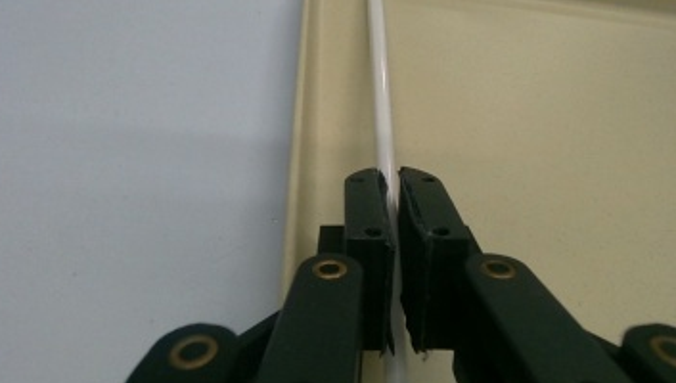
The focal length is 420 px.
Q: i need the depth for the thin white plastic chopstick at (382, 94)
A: 14.9 cm
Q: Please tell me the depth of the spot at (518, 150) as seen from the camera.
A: 15.5 cm
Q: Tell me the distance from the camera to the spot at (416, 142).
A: 14.8 cm
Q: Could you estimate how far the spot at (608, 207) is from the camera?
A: 14.4 cm
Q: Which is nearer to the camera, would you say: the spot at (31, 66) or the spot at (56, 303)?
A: The spot at (56, 303)
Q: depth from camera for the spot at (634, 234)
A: 13.8 cm
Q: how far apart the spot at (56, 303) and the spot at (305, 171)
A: 7.3 cm
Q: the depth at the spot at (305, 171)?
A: 12.9 cm
